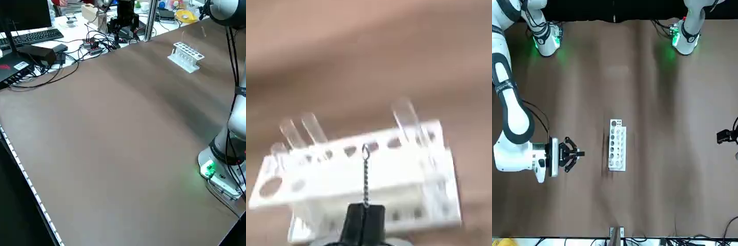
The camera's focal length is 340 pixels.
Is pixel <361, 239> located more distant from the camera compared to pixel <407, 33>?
Nope.
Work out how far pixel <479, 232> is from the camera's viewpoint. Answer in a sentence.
Pixel <479, 232> appears at a camera distance of 377 millimeters.
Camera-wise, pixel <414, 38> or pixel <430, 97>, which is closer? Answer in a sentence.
In the depth comparison of pixel <414, 38> and pixel <430, 97>, the closer one is pixel <430, 97>.
